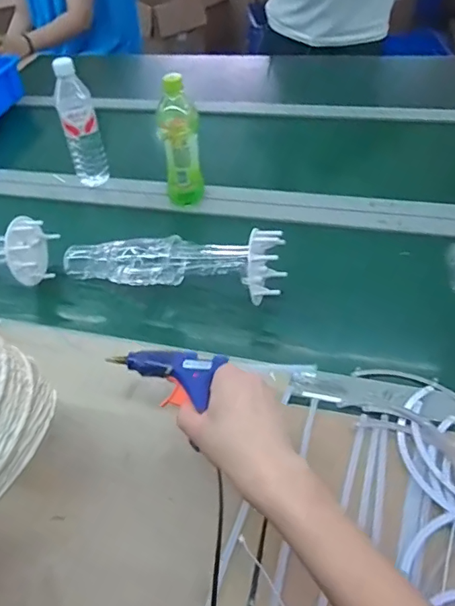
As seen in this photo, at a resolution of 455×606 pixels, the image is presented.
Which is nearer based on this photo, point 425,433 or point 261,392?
point 261,392

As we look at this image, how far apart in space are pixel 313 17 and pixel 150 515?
52.81 inches

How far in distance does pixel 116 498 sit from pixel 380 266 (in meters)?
0.59

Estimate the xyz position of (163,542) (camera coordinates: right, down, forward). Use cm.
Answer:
(-6.5, 24.2, 48.4)

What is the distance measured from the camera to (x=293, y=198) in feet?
2.88

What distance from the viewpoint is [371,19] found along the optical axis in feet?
4.36

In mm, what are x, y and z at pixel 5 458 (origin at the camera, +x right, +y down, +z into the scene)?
(-181, 127, 383)

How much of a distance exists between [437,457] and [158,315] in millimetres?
457

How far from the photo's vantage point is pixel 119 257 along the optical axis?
70.3 cm

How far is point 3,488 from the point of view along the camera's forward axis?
390mm

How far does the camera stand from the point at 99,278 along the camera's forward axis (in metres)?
0.75

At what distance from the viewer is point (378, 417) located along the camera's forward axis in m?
0.55

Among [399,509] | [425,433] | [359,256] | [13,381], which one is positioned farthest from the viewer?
[359,256]

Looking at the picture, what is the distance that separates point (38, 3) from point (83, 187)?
1152 millimetres

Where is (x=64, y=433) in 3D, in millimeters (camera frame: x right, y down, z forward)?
(-190, 151, 550)

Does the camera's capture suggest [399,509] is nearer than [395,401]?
Yes

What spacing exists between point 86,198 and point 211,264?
0.41 metres

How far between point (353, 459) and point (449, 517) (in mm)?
100

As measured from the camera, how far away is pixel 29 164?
134.3cm

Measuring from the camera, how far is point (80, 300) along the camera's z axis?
0.77 metres

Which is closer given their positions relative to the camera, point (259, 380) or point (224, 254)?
point (259, 380)

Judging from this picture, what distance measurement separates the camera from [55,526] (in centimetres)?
50.6

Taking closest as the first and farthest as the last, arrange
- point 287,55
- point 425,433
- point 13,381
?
point 13,381 → point 425,433 → point 287,55
